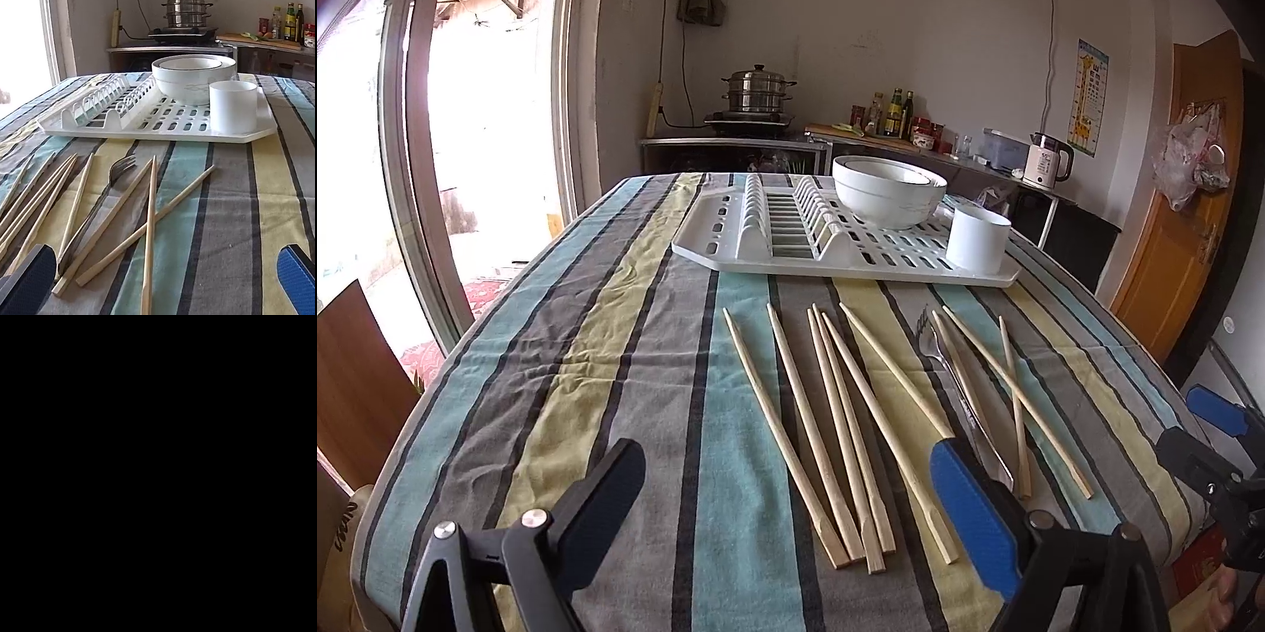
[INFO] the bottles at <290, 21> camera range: 53 in
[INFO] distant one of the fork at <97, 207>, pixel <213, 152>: pixel <213, 152>
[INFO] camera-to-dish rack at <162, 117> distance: 17 in
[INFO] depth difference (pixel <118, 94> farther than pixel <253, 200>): 12 in
